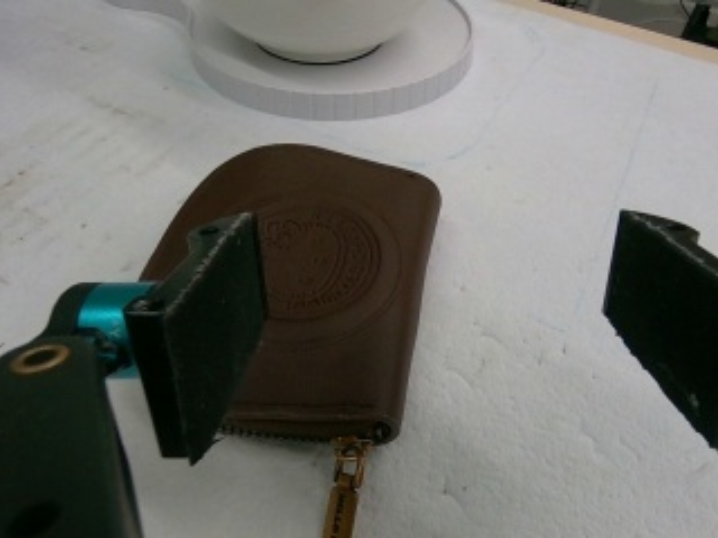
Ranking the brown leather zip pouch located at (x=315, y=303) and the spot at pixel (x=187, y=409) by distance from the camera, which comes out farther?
brown leather zip pouch located at (x=315, y=303)
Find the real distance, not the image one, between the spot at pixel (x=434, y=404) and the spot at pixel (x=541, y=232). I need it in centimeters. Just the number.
9.0
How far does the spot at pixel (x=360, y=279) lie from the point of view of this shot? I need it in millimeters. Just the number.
146
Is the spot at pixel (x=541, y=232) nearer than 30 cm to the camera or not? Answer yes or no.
yes
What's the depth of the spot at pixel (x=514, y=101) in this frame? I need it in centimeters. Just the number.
25.8
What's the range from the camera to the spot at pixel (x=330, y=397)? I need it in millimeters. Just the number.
125
